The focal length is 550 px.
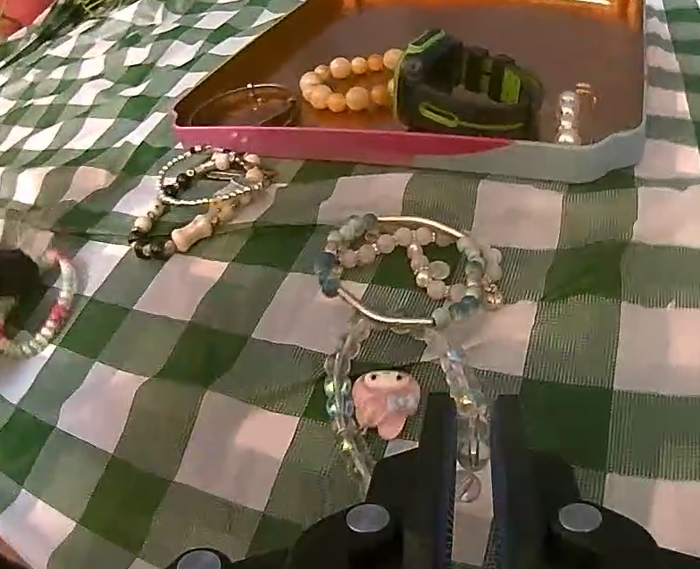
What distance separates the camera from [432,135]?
21.4 cm

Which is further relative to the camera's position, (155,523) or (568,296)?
(568,296)

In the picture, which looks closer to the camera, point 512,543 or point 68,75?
point 512,543

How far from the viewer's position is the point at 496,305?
0.168m

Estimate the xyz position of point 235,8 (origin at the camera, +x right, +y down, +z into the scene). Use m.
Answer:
(-0.114, -0.243, 0.445)

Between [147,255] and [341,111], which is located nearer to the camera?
[147,255]

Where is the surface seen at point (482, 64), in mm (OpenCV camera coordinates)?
(61, -107, 246)

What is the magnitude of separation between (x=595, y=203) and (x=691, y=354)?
0.226 feet

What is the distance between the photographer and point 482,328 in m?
0.164

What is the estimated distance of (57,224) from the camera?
0.874 feet

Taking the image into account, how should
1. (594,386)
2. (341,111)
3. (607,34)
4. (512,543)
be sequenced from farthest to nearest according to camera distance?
1. (607,34)
2. (341,111)
3. (594,386)
4. (512,543)

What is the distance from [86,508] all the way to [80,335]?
0.077 meters

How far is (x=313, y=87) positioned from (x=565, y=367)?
211mm

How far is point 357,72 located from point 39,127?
0.270m

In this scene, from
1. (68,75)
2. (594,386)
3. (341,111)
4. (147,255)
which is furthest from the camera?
(68,75)

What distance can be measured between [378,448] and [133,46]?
0.450m

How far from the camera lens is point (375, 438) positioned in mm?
148

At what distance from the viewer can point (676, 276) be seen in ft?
0.508

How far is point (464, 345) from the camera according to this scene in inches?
6.38

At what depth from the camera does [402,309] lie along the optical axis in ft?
0.582

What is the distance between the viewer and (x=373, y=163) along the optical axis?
9.33 inches

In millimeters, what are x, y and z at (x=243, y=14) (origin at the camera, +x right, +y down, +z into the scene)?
(-102, -227, 428)

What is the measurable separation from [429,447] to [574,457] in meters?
0.058
